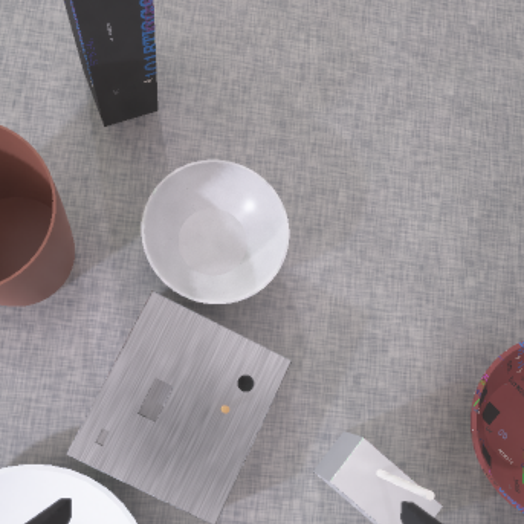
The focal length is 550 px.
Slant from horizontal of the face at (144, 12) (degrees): 90
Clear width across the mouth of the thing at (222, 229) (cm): 8.6
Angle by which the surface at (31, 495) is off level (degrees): 31
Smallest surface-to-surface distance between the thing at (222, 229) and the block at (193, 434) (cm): 0.5
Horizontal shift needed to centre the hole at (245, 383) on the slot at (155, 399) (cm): 5.3
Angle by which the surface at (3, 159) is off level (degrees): 86
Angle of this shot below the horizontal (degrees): 74
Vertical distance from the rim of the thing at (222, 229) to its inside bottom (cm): 2.7
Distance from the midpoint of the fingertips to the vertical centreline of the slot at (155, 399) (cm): 3.2
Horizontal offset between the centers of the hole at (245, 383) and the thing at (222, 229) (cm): 9.3
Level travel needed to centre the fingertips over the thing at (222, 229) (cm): 12.1
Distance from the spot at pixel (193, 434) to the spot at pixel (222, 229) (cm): 13.2
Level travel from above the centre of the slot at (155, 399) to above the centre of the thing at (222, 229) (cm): 10.6
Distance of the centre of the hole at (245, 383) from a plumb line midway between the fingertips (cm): 4.0
